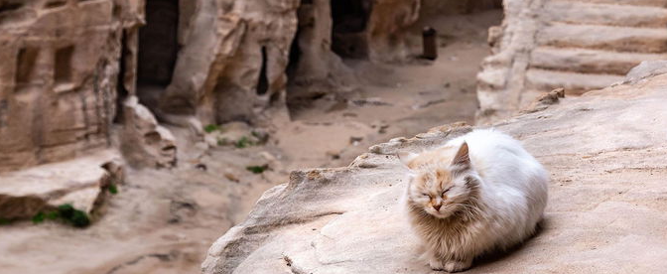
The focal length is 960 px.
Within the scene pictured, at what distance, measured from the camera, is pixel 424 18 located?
21.7 meters

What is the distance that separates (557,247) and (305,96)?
43.8ft

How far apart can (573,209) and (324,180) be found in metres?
1.53

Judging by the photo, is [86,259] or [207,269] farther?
[86,259]

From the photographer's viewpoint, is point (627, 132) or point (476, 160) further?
point (627, 132)

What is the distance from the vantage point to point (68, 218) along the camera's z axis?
409 inches

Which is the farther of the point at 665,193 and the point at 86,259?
the point at 86,259

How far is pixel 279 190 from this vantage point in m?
5.18

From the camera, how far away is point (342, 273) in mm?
3854

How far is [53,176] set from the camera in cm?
1074

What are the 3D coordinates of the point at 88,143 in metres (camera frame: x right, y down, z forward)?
(-2.95, 0.08, 11.61)

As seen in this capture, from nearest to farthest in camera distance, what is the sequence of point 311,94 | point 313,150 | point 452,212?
point 452,212
point 313,150
point 311,94

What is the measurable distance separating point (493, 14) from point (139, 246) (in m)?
13.9

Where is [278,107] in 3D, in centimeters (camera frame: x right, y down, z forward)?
(-89, -47, 1562)

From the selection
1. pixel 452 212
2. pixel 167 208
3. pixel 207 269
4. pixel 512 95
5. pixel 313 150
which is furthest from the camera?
pixel 313 150

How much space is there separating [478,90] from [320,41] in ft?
26.1

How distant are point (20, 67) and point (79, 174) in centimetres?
137

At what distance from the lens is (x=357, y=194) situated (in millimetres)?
4958

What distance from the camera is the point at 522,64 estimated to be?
9.62 m

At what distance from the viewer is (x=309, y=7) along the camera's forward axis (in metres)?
16.7

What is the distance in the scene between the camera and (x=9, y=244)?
31.7 ft

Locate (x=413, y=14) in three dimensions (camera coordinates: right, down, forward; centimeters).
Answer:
(161, -247, 1940)

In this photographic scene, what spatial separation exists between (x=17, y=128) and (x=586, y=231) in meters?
8.26
